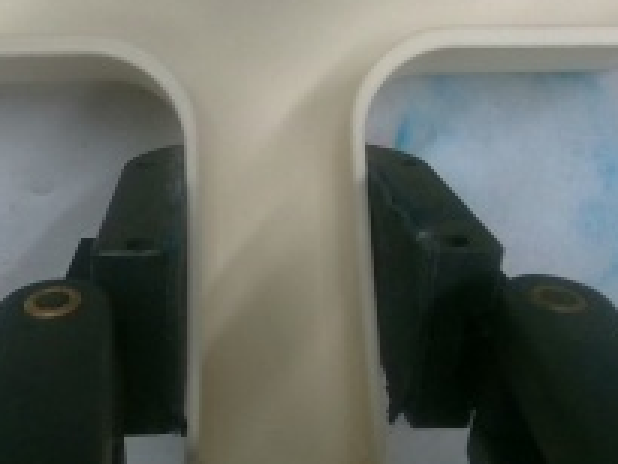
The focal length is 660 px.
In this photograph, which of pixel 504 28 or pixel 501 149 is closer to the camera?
pixel 504 28

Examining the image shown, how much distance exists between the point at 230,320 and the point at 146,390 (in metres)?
0.026

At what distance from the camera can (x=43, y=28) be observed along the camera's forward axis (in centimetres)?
10.1

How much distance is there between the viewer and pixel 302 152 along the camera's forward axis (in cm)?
10.4

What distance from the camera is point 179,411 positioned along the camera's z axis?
77 mm

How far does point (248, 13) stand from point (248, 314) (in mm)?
48

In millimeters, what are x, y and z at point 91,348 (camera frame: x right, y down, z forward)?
(-21, 11, 62)

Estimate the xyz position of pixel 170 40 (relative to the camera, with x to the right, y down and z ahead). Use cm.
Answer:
(-2.2, -3.1, 10.4)

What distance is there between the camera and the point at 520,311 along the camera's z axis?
0.071 meters

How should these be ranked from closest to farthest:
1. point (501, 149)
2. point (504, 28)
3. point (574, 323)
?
1. point (574, 323)
2. point (504, 28)
3. point (501, 149)

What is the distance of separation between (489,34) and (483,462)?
54 mm

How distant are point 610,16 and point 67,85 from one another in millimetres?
89

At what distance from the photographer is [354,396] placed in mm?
100

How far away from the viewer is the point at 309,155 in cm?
10.4

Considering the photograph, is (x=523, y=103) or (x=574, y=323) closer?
(x=574, y=323)

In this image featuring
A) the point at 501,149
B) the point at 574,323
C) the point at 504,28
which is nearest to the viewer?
the point at 574,323

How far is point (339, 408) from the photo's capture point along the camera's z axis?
0.326 feet

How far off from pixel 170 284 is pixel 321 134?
4.2cm

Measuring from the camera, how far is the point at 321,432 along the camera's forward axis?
0.098 metres

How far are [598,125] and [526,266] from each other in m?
0.028

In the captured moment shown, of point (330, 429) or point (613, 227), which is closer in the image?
point (330, 429)

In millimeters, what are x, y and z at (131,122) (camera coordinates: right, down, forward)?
(-29, -18, 106)

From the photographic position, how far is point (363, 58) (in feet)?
0.347
